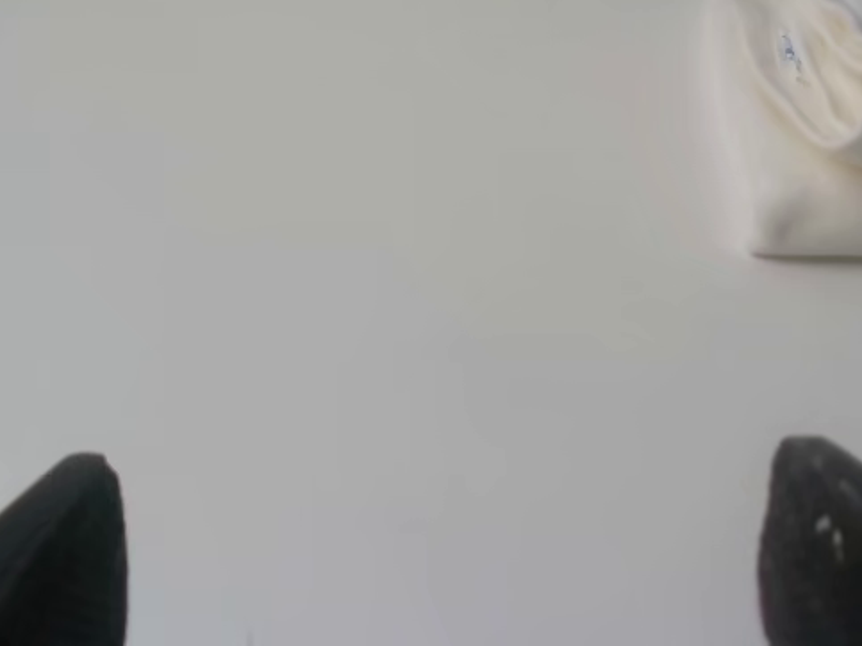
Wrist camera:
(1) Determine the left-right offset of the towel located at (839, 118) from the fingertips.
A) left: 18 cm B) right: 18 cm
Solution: B) right: 18 cm
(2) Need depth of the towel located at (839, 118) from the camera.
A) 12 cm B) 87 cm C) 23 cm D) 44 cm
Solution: D) 44 cm
